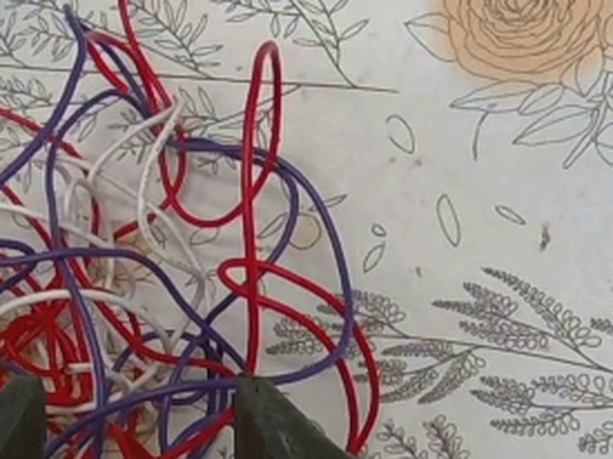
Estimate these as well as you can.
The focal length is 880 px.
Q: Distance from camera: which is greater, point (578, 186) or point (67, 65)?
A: point (67, 65)
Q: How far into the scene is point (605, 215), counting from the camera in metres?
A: ~0.212 metres
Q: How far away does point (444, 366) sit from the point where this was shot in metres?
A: ~0.210 metres
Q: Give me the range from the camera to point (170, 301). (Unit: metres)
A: ~0.225 metres
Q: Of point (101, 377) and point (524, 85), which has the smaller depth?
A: point (101, 377)
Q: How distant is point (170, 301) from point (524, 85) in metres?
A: ~0.101 metres
